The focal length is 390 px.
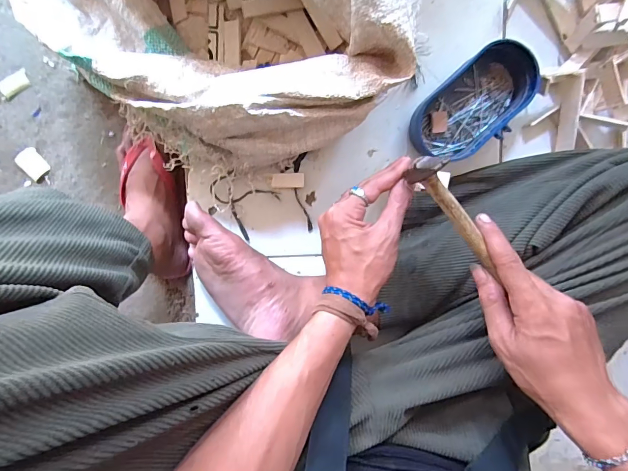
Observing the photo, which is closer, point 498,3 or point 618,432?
point 618,432

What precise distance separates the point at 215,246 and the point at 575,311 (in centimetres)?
34.0

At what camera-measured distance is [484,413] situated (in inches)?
15.39

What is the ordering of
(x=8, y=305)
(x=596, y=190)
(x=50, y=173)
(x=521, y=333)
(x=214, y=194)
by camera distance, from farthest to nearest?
(x=50, y=173) > (x=214, y=194) > (x=596, y=190) > (x=521, y=333) > (x=8, y=305)

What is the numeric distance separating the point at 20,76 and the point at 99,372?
1.869ft

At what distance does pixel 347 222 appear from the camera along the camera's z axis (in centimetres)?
36.2

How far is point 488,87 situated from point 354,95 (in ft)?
0.716

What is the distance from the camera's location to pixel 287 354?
329 millimetres

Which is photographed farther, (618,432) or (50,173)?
(50,173)

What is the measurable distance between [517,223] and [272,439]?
1.057 feet

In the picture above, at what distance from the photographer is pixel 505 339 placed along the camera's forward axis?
34.2cm

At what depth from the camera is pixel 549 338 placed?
319 millimetres

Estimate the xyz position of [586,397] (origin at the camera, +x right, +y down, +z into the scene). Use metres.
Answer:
(0.209, 0.125, 0.311)

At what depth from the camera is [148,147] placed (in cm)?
52.9

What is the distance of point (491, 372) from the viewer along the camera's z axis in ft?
1.245

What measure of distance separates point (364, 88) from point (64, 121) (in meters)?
0.480

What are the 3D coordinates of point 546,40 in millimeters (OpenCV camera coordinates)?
(282, -238, 486)

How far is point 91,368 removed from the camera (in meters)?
0.205

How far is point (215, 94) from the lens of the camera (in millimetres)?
372

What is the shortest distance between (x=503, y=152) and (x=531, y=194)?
0.095m

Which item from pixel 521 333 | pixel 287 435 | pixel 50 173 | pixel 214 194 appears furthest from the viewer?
pixel 50 173

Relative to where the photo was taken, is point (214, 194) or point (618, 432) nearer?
point (618, 432)

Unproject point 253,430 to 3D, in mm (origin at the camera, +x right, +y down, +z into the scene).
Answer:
(-45, 144, 286)
